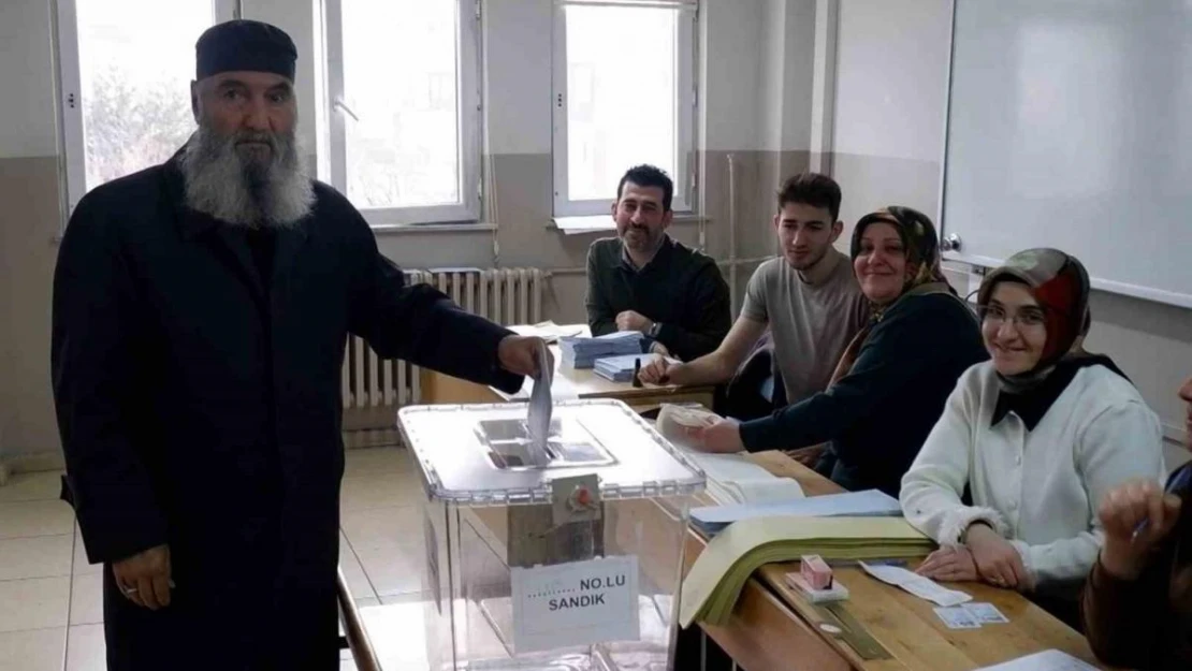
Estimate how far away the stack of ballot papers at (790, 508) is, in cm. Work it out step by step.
Endpoints: (691, 522), (897, 501)
Real span ≈ 34.3 cm
Apparent span = √((897 - 691)² + (522 - 501)²) = 207 px
Focal length ≈ 1170 px
Depth = focal length × real span / apparent span = 1170 × 34.3 / 207 = 193.9 cm
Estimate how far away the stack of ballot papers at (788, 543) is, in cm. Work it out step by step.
Endpoints: (677, 618), (925, 535)
Real span ≈ 39.6 cm
Apparent span = √((925 - 677)² + (618 - 535)²) = 262 px
Depth = focal length × real span / apparent span = 1170 × 39.6 / 262 = 176.8 cm
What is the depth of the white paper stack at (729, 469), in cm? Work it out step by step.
Endpoints: (663, 404), (782, 501)
Real span ≈ 29.0 cm
Apparent span = √((782 - 663)² + (501 - 404)²) = 154 px
Depth = focal length × real span / apparent span = 1170 × 29.0 / 154 = 220.3 cm
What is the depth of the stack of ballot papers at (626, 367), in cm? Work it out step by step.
Endpoints: (594, 365), (678, 360)
Real span ≈ 23.3 cm
Apparent span = √((678 - 594)² + (365 - 360)²) = 84 px
Depth = focal length × real span / apparent span = 1170 × 23.3 / 84 = 324.5 cm
